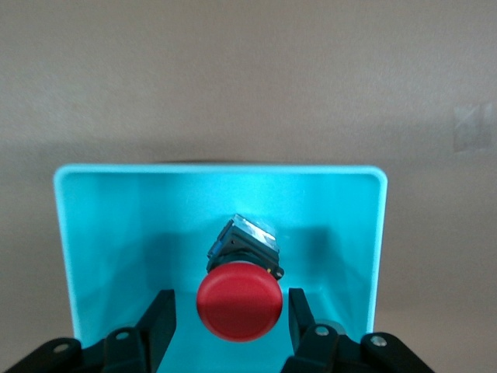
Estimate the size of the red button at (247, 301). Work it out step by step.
True size ≈ 3.7 cm
Edges: (196, 301), (282, 301)
Size in the image = 282 - 196 = 86 px
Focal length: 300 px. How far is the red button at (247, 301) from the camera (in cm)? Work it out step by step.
Distance = focal length × true size / size in the image = 300 × 3.7 / 86 = 12.9 cm
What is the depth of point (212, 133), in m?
0.193
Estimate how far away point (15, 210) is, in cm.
20.4
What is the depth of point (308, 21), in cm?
17.9
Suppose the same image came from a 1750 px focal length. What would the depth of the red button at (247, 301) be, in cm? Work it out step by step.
Distance = focal length × true size / size in the image = 1750 × 3.7 / 86 = 75.3 cm
